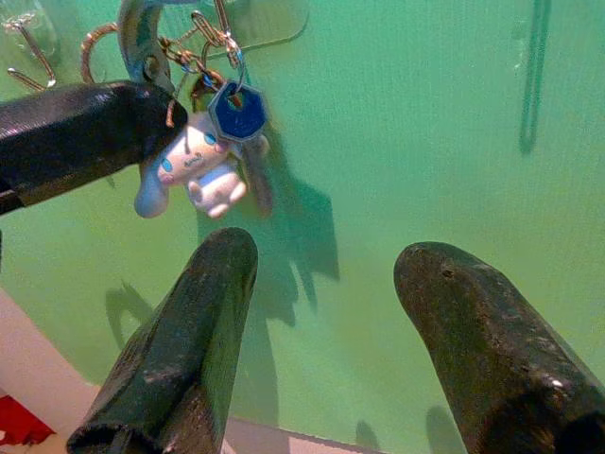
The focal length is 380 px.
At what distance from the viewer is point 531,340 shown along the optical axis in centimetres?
6.1

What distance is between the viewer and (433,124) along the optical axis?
13.2 cm

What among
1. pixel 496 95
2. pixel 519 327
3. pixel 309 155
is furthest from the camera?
pixel 309 155

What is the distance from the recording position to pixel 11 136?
3.72 inches

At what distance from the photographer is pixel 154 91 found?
118mm

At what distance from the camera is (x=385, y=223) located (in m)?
0.161

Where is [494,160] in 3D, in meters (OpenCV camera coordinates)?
(0.066, -0.022, 0.131)

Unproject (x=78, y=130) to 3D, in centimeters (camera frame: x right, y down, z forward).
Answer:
(-6.2, -2.5, 10.5)

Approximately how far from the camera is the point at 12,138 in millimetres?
95

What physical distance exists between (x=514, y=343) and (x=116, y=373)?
0.064 meters

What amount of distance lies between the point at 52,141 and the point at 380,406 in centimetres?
22.3

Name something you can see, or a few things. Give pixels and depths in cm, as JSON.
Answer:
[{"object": "blue tag", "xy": [237, 111], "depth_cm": 12.9}, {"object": "white figure charm", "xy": [193, 166], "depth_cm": 13.0}]

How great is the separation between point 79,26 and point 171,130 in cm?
7.4

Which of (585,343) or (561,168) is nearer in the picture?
(561,168)

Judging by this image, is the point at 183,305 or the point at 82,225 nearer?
the point at 183,305

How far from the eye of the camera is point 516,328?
0.207ft

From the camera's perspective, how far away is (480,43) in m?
0.114

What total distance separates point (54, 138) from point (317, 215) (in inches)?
4.01
